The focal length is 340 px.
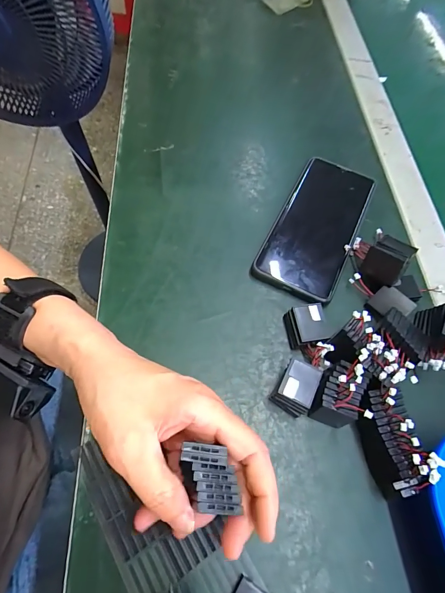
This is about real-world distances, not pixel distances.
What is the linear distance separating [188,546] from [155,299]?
179 millimetres

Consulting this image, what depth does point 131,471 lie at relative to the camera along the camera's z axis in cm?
17.9

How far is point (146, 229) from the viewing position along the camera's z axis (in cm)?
33.0

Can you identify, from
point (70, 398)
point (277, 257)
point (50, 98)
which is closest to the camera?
point (277, 257)

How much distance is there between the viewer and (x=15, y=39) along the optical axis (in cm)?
42.3

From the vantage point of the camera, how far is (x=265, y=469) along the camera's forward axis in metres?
0.19

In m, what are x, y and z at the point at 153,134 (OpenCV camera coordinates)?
(-0.077, -0.181, 0.374)

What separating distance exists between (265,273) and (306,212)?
0.274ft

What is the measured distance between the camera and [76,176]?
4.046 ft

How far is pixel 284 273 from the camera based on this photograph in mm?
301

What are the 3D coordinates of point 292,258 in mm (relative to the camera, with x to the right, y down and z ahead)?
(65, -35, 311)

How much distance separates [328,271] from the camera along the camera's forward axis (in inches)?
12.05

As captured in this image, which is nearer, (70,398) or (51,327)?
(51,327)

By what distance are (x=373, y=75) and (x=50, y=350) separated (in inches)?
20.62

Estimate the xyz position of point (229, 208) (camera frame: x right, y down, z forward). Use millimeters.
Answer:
(8, -90, 344)

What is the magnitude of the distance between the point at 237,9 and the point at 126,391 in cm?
61.6

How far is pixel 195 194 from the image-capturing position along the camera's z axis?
35.2 cm

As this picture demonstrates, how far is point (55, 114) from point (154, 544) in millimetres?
612

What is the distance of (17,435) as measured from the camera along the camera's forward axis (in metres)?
0.34

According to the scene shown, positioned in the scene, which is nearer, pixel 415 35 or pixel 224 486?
pixel 224 486

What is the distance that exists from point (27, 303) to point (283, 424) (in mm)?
205

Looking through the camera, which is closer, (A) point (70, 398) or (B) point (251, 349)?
(B) point (251, 349)

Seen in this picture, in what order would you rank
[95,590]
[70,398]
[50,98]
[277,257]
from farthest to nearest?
[50,98], [70,398], [277,257], [95,590]
